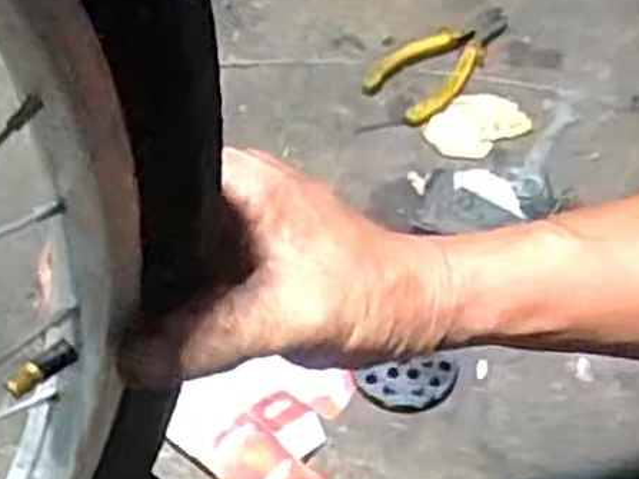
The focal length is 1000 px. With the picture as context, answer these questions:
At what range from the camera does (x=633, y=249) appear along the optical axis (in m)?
0.365

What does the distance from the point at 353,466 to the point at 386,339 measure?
0.354 meters

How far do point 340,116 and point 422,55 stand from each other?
0.083 meters

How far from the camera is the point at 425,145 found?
79.2 centimetres

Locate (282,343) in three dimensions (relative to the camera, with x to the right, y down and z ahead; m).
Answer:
(-0.011, 0.032, 0.302)

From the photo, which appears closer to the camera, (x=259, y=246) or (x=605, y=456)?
(x=259, y=246)

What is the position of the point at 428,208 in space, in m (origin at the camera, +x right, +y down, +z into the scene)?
(0.082, -0.024, 0.772)

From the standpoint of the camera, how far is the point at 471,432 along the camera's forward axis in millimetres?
688

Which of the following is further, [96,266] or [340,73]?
[340,73]

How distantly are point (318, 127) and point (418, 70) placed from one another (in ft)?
0.311

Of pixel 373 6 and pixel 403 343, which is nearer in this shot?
pixel 403 343

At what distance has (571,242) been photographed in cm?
36.3

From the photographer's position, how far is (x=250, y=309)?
0.981 feet

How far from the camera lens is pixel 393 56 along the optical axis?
2.691 ft

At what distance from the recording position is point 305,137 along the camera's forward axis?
80.5cm

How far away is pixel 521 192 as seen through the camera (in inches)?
30.79

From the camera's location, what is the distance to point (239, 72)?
2.761 ft

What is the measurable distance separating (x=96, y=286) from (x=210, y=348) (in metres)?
0.039

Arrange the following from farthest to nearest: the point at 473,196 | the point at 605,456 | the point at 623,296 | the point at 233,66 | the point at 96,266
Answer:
the point at 233,66 > the point at 473,196 > the point at 605,456 > the point at 623,296 > the point at 96,266

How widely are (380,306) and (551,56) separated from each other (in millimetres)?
581

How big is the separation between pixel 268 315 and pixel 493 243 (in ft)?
0.342

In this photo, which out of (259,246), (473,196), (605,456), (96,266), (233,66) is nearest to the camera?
(96,266)

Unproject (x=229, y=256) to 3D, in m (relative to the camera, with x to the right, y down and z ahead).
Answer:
(-0.027, 0.005, 0.299)
